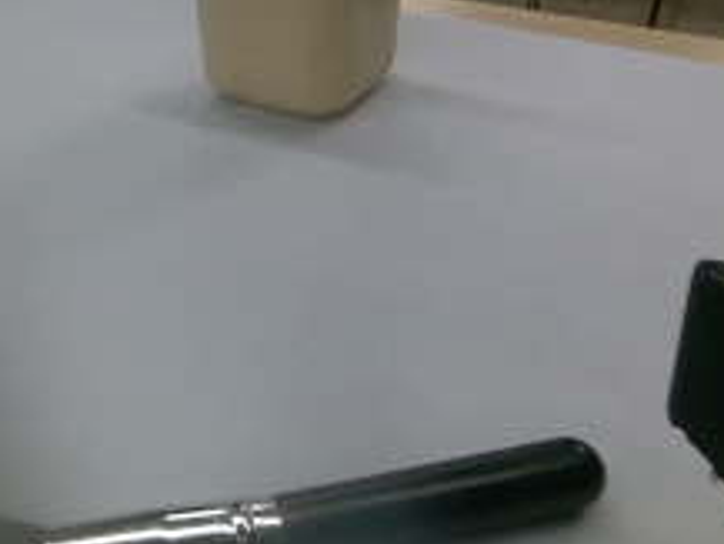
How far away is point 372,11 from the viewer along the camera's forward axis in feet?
1.09

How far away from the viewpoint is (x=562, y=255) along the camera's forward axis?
27.1cm

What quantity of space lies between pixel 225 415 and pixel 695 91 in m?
0.30

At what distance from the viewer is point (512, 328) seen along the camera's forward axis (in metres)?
0.24

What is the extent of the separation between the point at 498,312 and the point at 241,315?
0.08 m

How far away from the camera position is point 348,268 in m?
0.26

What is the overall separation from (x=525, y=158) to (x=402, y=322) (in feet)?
0.40

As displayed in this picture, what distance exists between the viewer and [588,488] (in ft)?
0.59

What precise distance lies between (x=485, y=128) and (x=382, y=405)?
0.18 meters

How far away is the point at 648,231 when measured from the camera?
0.28 metres

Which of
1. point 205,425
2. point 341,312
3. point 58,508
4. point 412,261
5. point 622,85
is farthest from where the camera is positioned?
point 622,85

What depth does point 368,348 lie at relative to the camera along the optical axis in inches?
9.03

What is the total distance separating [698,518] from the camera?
19.0cm

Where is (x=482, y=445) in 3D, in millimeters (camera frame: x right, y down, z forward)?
(31, 46, 203)

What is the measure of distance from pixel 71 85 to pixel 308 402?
0.858 ft

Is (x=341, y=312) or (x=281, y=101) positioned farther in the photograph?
(x=281, y=101)

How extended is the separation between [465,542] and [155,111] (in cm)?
25.9

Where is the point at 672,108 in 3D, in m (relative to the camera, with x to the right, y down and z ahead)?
(0.146, -0.079, 0.369)

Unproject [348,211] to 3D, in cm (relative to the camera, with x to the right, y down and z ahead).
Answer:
(-0.6, -2.4, 28.9)

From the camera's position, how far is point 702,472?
0.659 ft

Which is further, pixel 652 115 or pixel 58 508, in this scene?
pixel 652 115

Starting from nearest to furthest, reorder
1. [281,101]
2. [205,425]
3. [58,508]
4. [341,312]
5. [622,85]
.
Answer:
[58,508] < [205,425] < [341,312] < [281,101] < [622,85]

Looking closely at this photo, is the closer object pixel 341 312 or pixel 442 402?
pixel 442 402
